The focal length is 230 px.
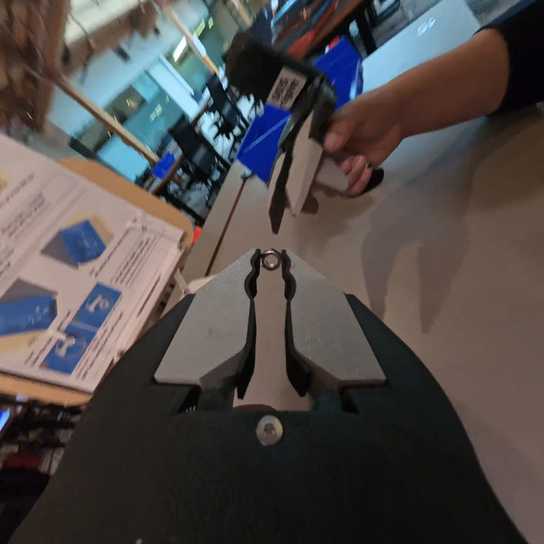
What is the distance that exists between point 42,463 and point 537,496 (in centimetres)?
374.3

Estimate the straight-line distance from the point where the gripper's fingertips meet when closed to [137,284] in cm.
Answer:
31.8

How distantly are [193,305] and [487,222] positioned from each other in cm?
28.8

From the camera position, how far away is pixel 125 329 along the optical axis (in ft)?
1.159

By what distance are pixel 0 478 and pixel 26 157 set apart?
213.0 cm

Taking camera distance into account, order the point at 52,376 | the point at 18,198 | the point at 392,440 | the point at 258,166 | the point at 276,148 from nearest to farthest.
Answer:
the point at 392,440
the point at 52,376
the point at 18,198
the point at 276,148
the point at 258,166

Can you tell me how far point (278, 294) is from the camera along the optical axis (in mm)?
373

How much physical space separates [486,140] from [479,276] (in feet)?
0.603

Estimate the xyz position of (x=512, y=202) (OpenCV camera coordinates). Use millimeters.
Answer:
(233, -67, 221)

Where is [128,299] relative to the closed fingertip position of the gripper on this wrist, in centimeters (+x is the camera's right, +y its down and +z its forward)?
(-22.9, 5.9, 21.4)

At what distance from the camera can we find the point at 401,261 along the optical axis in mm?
264

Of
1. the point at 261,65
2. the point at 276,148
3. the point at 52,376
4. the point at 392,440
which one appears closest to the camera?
the point at 392,440

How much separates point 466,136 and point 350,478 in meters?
0.403

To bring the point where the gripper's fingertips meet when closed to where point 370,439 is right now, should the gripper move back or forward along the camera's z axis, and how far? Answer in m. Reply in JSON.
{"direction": "back", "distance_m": 0.104}

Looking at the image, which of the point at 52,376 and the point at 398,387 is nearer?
the point at 398,387

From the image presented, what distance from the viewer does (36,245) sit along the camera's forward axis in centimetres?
32.5

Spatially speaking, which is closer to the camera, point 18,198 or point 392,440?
point 392,440

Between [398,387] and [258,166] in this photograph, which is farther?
[258,166]

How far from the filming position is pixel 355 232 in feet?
1.092

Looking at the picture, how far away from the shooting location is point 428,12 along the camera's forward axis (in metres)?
0.523

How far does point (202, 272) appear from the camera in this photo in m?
0.610

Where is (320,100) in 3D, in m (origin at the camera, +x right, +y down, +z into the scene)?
(0.042, -0.150, 0.199)

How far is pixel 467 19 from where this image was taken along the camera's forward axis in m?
0.417

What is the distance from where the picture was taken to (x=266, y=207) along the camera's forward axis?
22.02 inches

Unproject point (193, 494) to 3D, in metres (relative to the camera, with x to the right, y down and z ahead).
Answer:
(-0.014, 0.040, 0.041)

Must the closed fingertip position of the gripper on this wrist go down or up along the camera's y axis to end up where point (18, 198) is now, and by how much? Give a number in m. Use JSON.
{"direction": "up", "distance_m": 0.090}

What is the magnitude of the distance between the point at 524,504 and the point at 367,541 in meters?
0.193
